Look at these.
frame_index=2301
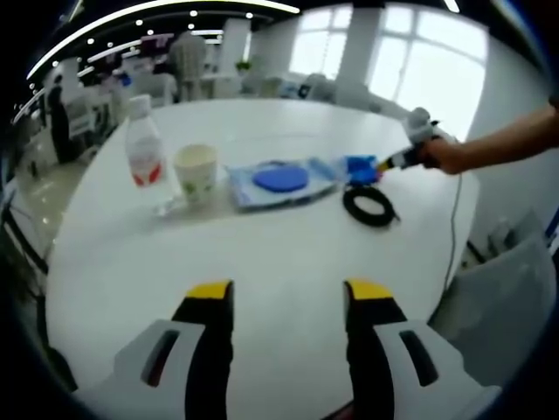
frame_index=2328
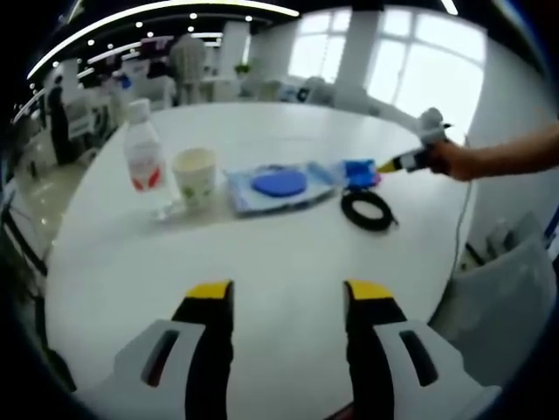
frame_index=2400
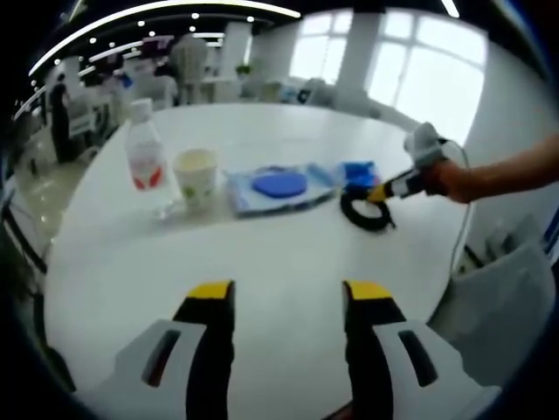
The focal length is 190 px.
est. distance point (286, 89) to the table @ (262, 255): 312.1 cm.
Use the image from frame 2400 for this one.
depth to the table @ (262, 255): 22.7 cm.
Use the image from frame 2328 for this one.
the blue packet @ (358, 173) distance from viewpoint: 40.5 cm.
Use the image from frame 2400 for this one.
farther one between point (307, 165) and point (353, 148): Point (353, 148).
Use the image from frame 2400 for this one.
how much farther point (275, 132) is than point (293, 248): 34.2 cm.
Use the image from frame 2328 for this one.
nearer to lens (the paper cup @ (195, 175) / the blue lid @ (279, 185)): The paper cup.
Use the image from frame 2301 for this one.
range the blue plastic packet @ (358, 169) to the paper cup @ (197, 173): 33.7 cm.
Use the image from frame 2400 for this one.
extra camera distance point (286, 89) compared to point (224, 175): 230.1 cm.
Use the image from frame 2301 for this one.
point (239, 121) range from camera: 58.5 cm.
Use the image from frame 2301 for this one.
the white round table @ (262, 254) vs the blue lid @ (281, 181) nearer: The white round table.
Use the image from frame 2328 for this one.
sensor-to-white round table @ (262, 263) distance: 21.7 cm.
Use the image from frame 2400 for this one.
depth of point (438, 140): 22.6 cm.
